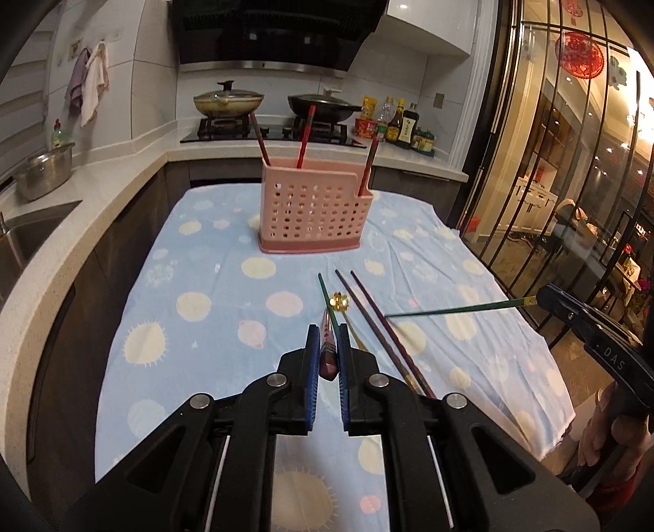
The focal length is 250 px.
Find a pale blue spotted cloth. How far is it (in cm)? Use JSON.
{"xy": [214, 311], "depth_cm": 29.3}
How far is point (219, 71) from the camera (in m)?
0.931
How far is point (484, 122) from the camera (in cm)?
92.0
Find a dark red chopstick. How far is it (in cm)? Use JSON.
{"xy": [312, 109], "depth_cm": 35.3}
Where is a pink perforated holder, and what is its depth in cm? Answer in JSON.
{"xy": [312, 207], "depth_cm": 37.7}
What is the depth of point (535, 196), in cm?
250.2
